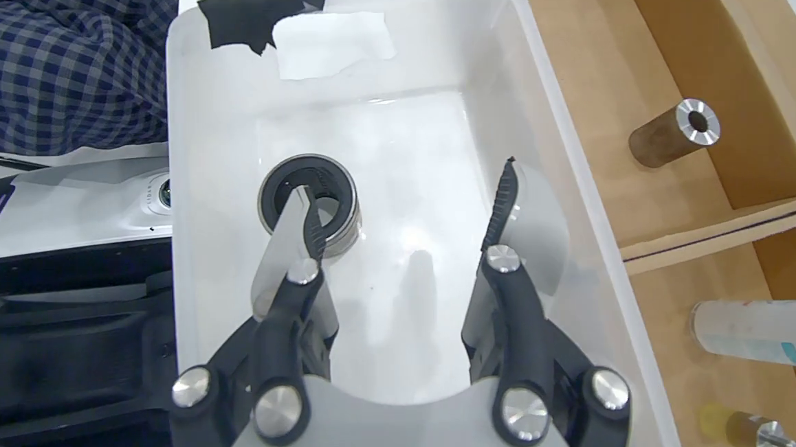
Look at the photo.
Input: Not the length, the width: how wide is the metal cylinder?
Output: Close to 3.6 centimetres.
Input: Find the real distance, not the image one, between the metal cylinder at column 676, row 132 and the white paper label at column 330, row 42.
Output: Best guess: 28.6 centimetres.
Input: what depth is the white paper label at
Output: Around 28.6 centimetres.
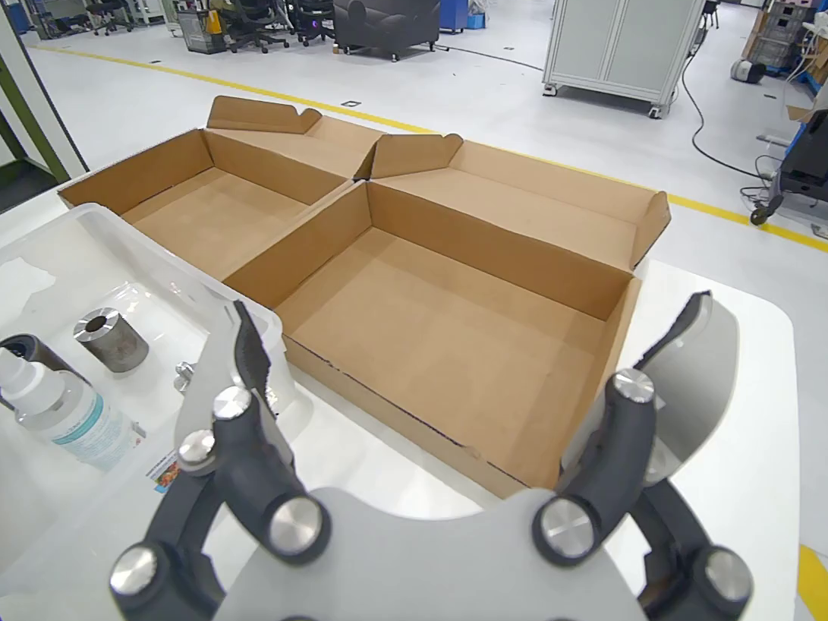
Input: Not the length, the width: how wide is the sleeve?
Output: Close to 3.8 centimetres.
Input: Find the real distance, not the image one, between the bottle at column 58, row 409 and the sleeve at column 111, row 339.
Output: Best guess: 10.5 centimetres.
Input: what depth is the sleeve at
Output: Around 31.0 centimetres.
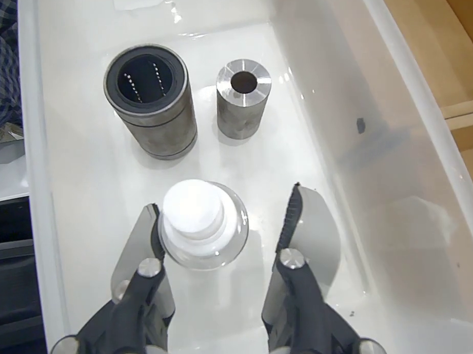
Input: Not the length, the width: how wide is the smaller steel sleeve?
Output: Close to 3.6 centimetres.
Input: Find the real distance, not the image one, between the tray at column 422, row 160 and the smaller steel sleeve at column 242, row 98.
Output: Best guess: 11.3 centimetres.
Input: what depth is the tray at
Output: Around 12.0 centimetres.
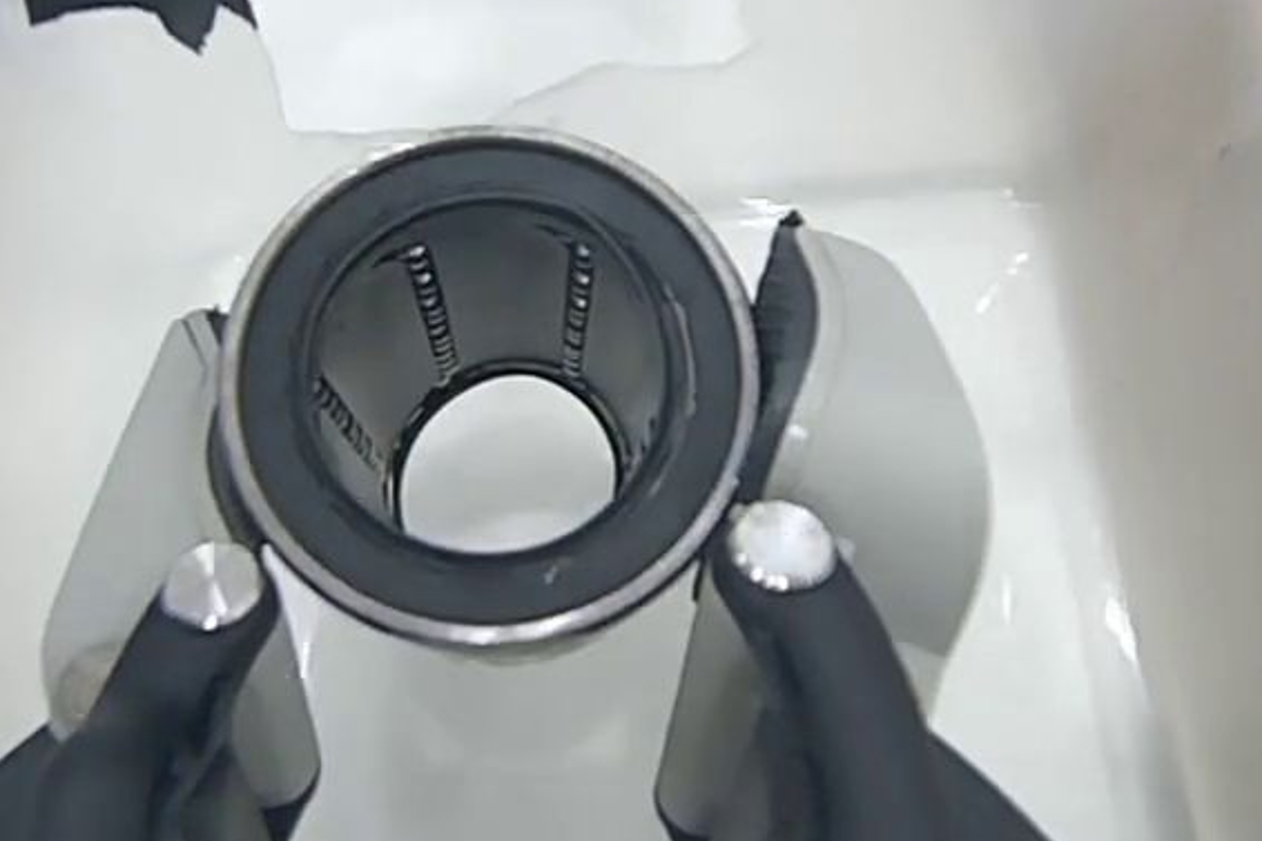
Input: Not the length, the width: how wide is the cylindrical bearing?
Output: Close to 5.1 centimetres.
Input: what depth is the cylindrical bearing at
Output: Around 9.9 centimetres.
